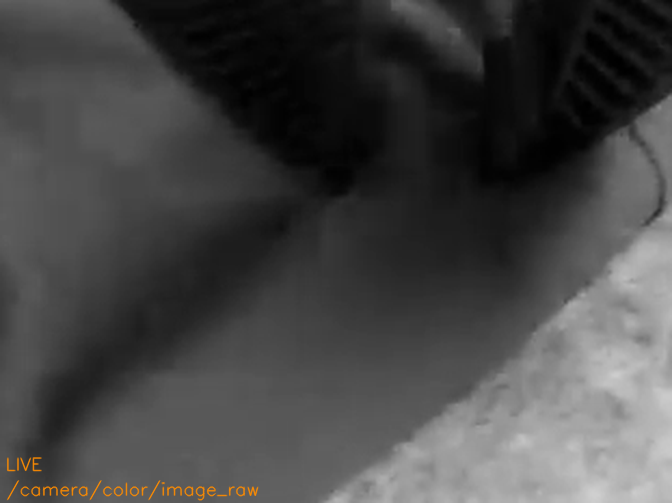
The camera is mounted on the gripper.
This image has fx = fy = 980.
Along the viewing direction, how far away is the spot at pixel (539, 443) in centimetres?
9.7 centimetres.
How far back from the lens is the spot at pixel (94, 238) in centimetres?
11.1 centimetres.
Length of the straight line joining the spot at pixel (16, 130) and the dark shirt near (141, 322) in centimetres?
2.8 centimetres.
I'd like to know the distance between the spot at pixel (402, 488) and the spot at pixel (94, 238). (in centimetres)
4.4 centimetres.
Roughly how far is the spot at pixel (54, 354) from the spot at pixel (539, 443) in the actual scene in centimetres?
5.0 centimetres.
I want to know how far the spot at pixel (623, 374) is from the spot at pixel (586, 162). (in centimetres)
2.8 centimetres.
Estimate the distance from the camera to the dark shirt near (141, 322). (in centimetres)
10.6 centimetres.
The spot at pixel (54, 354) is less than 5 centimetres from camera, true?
No.
